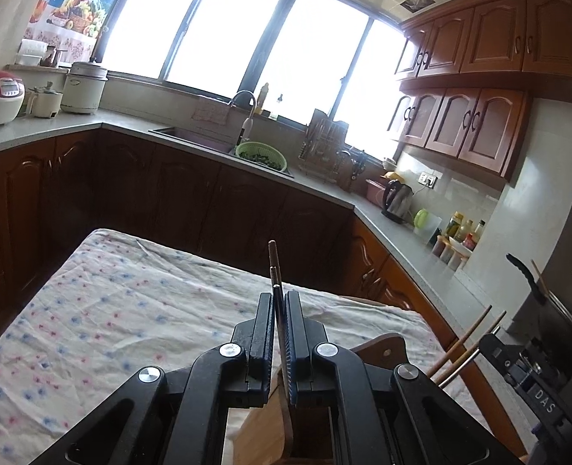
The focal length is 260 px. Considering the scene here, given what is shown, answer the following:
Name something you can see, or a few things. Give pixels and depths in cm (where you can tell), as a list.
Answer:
- wooden utensil holder [284, 456]: 11.3 cm
- kettle [397, 200]: 142.9 cm
- cloth-covered tabletop [118, 315]: 28.0 cm
- grey counter [54, 132]
- green colander [261, 155]: 150.9 cm

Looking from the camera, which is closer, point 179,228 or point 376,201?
point 179,228

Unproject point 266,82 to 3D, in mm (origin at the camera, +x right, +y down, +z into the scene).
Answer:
(-123, -999, 1554)

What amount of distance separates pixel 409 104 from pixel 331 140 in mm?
634

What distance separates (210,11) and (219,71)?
1.788ft

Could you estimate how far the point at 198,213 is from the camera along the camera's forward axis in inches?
50.58

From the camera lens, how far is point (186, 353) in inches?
11.16

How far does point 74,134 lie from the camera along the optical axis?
83.3cm

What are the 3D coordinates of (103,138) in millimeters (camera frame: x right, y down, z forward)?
(-927, -486, 1047)

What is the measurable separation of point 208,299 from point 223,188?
930mm

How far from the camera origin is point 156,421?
1.89 inches

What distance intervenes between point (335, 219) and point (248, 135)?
786 mm

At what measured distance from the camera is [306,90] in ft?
5.770

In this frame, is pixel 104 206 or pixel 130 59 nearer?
pixel 104 206

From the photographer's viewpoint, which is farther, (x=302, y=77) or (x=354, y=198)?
(x=302, y=77)

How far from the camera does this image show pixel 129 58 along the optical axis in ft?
4.792

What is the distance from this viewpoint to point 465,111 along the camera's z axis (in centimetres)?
99.7

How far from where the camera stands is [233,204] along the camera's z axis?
128.6 centimetres
